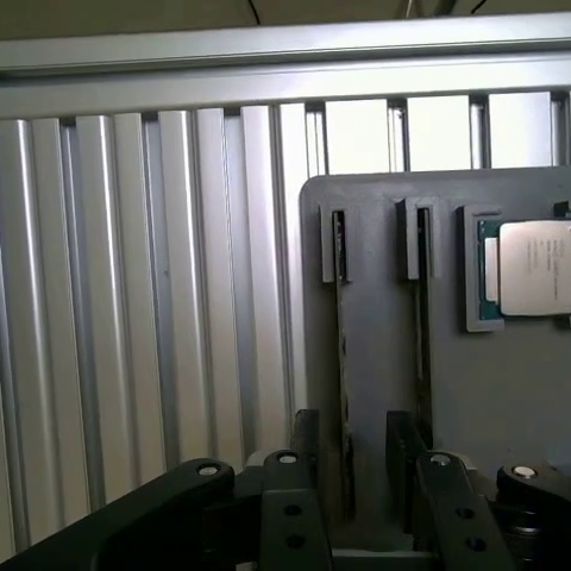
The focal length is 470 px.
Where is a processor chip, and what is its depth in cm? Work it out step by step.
Location: (543, 268)
Edge pixels: (544, 220), (544, 314)
Size in pixels = 314 − 220 = 94 px
True size ≈ 4.2 cm
Depth = focal length × true size / size in pixels = 470 × 4.2 / 94 = 21.0 cm
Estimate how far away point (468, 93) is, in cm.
22.7
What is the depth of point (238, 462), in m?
0.233
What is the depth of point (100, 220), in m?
0.230
